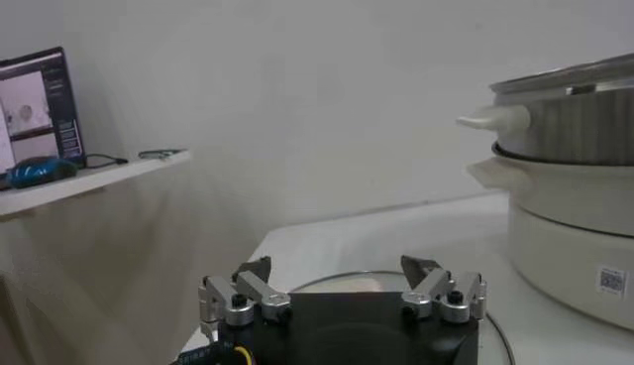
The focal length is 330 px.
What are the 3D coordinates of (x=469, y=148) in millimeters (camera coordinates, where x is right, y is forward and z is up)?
(304, 651, 79)

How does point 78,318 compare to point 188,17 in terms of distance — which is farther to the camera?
point 78,318

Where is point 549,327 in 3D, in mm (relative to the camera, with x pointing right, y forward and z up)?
(206, 288, -124)

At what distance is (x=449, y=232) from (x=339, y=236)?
193mm

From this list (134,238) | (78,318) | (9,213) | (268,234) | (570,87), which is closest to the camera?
(570,87)

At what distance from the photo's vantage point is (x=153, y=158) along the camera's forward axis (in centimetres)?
53.3

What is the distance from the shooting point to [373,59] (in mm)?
641

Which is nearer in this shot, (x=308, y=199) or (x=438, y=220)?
(x=438, y=220)

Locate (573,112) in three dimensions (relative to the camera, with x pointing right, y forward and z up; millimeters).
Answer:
(198, 250, 58)

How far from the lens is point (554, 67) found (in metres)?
0.593

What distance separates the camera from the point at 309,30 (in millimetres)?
647

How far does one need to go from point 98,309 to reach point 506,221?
1034 millimetres

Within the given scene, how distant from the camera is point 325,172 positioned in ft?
2.327

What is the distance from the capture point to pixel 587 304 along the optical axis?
0.916 ft

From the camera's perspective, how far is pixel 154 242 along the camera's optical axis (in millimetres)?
824

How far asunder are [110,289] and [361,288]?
786 mm

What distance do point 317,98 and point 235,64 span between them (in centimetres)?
18.9

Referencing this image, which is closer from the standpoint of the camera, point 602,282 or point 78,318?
point 602,282

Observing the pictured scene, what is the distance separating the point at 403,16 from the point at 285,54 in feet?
0.783

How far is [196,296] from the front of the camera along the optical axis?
0.843 m

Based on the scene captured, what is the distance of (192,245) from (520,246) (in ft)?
2.309

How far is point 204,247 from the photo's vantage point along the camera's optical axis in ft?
2.636

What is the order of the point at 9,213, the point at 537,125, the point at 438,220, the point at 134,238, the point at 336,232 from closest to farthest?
the point at 537,125 < the point at 9,213 < the point at 438,220 < the point at 336,232 < the point at 134,238
